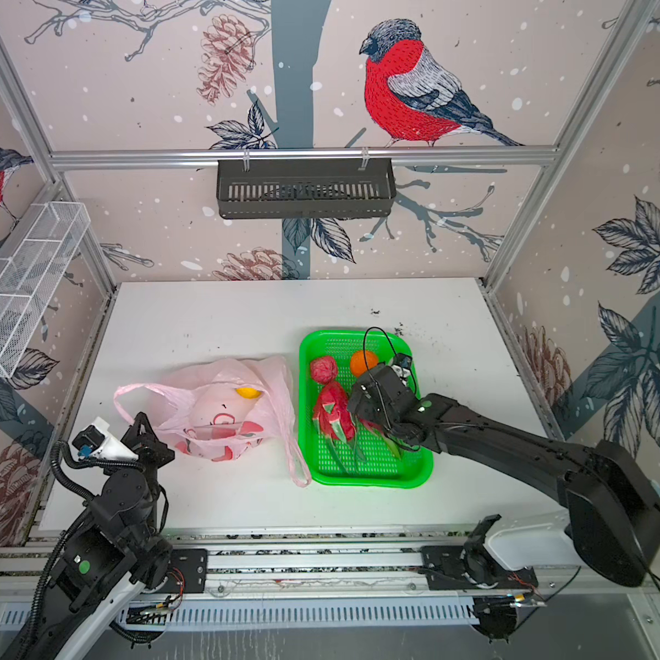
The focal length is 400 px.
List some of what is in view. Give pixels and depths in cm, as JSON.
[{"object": "white wire mesh shelf", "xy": [14, 293], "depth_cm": 79.5}, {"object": "black hanging wire basket", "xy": [268, 188], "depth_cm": 110.3}]
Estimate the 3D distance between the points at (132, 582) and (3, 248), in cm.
67.4
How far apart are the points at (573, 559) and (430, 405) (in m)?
0.246
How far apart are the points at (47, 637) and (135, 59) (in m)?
1.000
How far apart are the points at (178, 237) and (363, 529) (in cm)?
88.3
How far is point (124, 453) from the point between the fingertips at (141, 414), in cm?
11.0
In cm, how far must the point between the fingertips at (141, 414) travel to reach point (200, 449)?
12.9
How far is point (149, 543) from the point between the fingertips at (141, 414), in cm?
21.1
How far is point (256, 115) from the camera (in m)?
0.929
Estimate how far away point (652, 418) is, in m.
0.718
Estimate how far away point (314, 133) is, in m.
0.963
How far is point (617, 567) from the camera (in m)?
0.429
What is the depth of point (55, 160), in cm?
95.6
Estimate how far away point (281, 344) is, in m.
1.083
